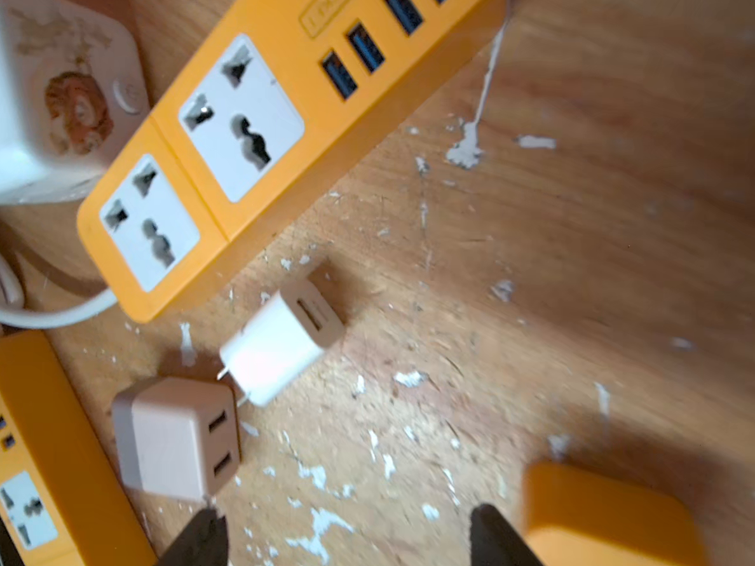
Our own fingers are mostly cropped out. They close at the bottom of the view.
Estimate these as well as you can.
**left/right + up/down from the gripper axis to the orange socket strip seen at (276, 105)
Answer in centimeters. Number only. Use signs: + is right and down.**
(-2.2, -7.7)

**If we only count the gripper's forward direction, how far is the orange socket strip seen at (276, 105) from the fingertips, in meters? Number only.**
0.071

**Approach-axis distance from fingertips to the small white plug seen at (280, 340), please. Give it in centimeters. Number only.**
5.8

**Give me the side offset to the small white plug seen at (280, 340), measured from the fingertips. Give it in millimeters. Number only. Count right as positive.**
-23

